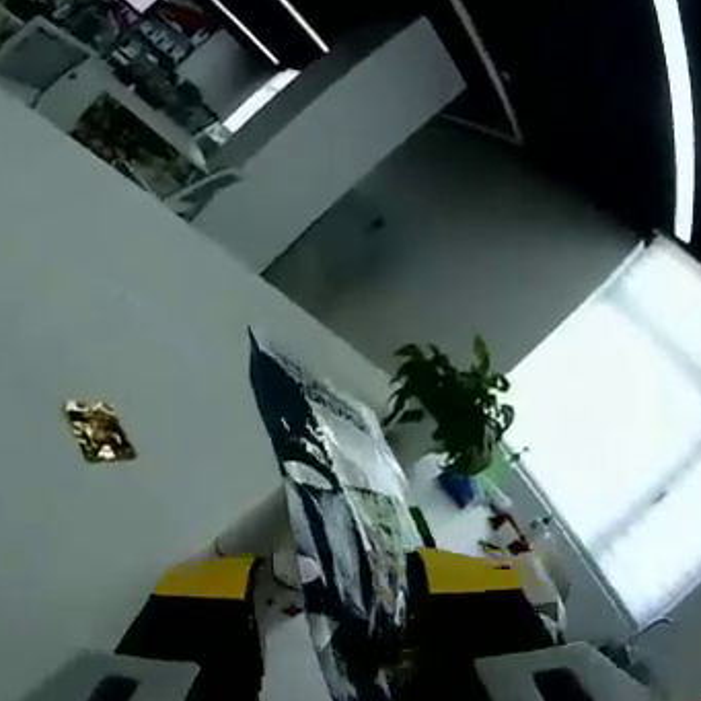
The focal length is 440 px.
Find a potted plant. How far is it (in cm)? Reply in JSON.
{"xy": [459, 397], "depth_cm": 106.0}
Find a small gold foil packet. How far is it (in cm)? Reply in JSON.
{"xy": [95, 422], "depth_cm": 36.2}
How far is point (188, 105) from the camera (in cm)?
317.9
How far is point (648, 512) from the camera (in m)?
1.774
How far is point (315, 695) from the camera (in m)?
0.304
